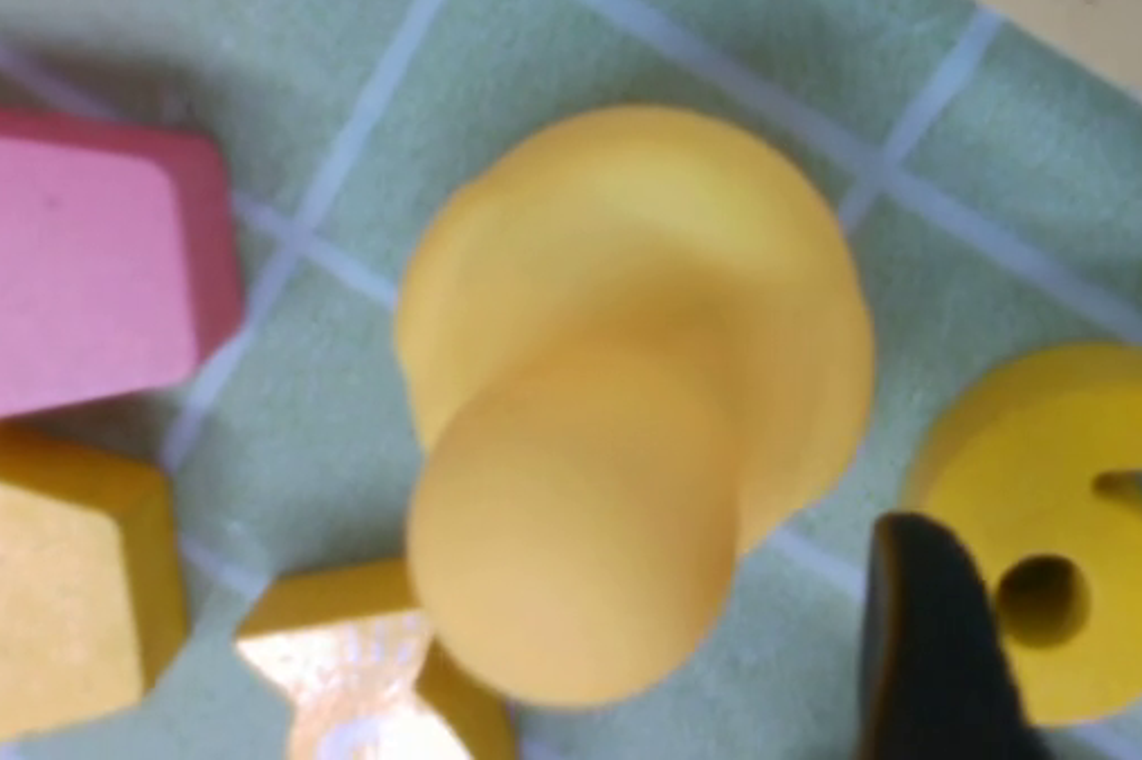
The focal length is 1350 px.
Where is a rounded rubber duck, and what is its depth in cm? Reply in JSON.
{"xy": [623, 381], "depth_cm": 12.0}
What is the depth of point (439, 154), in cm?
14.6
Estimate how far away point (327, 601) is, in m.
0.153
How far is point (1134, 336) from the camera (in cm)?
14.4
